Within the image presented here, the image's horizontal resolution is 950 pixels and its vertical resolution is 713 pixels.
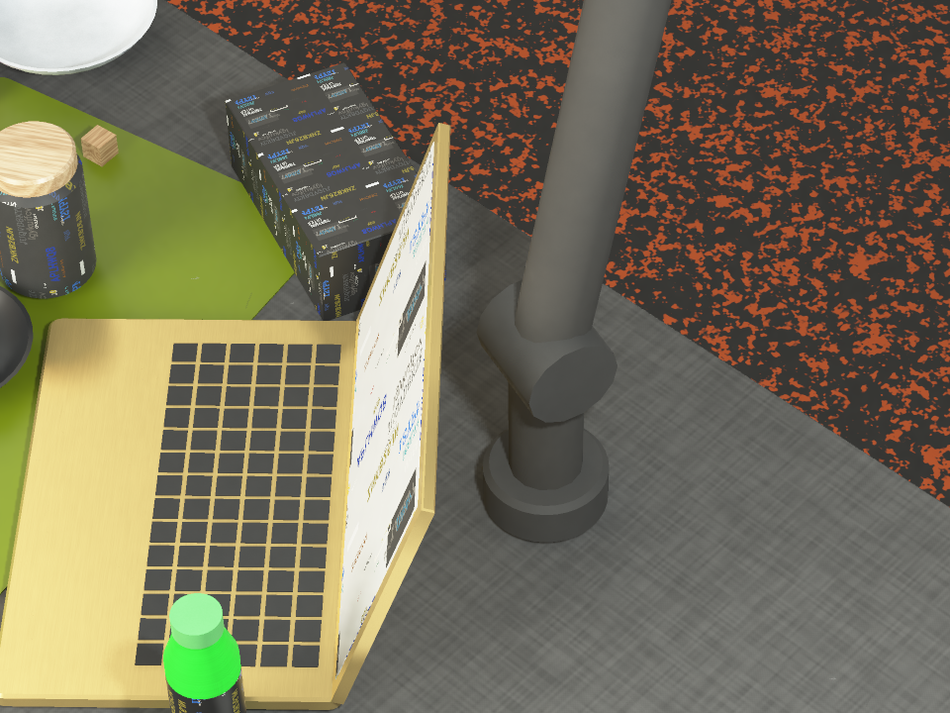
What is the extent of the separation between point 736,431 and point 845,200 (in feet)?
4.539

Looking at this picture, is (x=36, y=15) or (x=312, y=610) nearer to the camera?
(x=312, y=610)

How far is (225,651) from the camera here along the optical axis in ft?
5.706

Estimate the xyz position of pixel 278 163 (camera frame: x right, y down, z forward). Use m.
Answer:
(-0.133, -0.130, 2.060)

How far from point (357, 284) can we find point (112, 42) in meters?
0.326

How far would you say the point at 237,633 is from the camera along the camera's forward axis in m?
1.858

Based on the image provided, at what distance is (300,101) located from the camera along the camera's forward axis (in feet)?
6.895

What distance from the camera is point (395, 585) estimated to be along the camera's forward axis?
5.711 feet

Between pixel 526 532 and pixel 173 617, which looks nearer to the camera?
pixel 173 617

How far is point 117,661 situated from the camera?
1846mm

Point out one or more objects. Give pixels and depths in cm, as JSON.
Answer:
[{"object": "jar", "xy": [44, 212], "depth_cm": 199.9}, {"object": "bottle", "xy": [202, 660], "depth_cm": 173.2}]

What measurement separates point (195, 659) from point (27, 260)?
1.333 feet

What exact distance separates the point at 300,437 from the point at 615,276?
132.4cm

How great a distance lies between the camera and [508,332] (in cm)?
182.4

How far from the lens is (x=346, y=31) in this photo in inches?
138.66

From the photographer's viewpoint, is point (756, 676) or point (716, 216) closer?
point (756, 676)

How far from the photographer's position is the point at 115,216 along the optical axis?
211.8 cm

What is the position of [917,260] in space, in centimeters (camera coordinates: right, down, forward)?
(47.4, -10.2, 326.4)
